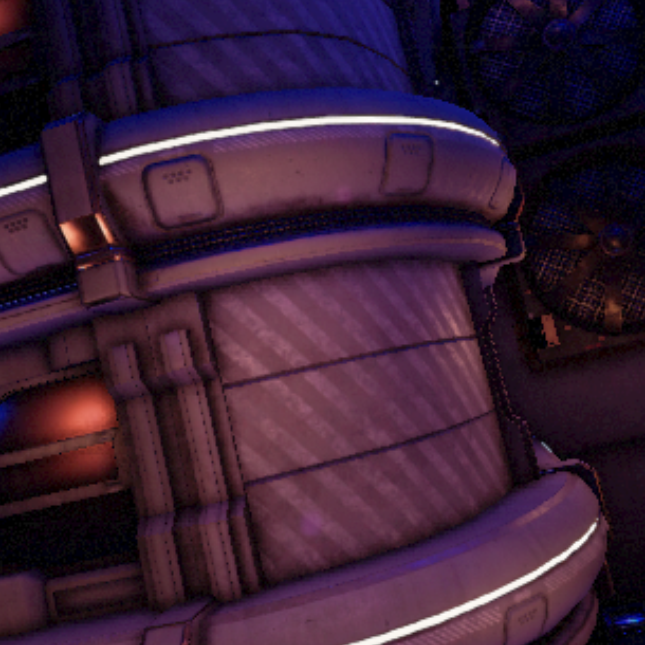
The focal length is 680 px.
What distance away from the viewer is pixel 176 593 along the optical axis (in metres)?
6.50

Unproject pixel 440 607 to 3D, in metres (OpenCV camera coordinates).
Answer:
(1.06, 2.55, 5.96)

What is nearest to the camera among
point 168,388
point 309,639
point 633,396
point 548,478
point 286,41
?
point 309,639

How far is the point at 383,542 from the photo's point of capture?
6.89m

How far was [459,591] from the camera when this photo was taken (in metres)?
6.09

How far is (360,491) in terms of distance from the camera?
6916 millimetres

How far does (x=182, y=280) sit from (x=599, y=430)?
10.4 m

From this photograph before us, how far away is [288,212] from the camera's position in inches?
260

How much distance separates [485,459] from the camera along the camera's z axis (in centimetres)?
805

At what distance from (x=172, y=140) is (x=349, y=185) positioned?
1.72 meters

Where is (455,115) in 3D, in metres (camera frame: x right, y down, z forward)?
(1.48, -2.28, 7.51)

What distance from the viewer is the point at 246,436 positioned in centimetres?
683

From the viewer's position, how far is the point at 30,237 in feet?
21.0

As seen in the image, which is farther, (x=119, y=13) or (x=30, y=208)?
(x=119, y=13)

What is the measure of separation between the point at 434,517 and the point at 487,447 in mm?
1429

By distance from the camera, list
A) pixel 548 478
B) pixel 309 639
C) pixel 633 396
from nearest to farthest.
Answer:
pixel 309 639 < pixel 548 478 < pixel 633 396

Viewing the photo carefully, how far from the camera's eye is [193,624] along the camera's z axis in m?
5.83

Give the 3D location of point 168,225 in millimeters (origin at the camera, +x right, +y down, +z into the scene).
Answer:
(-1436, -898, 6359)

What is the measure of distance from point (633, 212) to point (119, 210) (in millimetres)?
10751

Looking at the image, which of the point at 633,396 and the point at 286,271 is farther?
the point at 633,396

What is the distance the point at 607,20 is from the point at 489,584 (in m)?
12.1

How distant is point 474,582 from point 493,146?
490 cm
